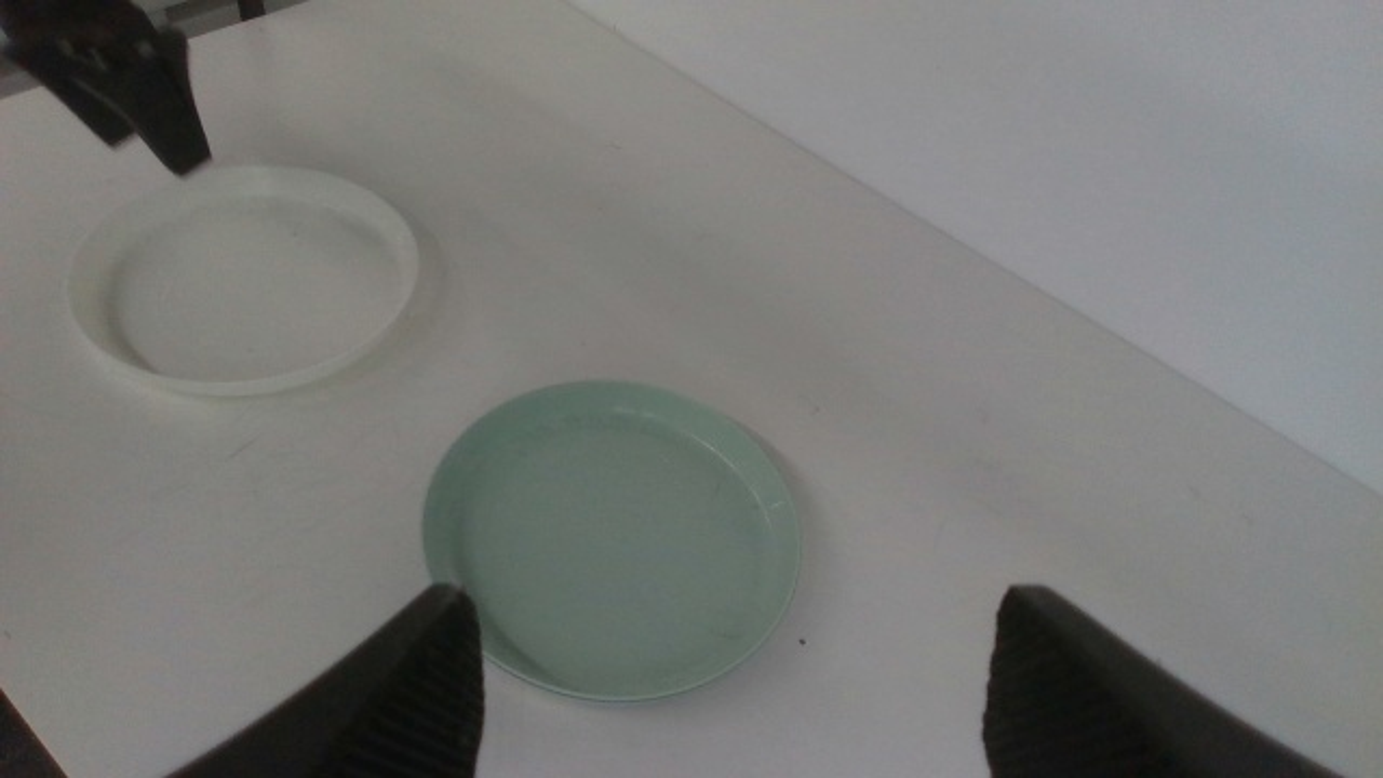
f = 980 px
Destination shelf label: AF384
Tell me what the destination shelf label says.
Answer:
The destination shelf label says AF384.
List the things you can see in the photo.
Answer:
Two shallow round dishes on a pale table, the gripper's two fingers, and another dark gripper-like object at the top left.
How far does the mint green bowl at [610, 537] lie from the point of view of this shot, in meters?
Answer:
0.50 m
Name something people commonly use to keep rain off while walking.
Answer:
an umbrella
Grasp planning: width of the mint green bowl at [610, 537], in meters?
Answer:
0.19 m
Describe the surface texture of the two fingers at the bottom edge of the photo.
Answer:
ridged, with fine parallel lines
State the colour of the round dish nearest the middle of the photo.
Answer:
The dish nearest the middle is pale green.
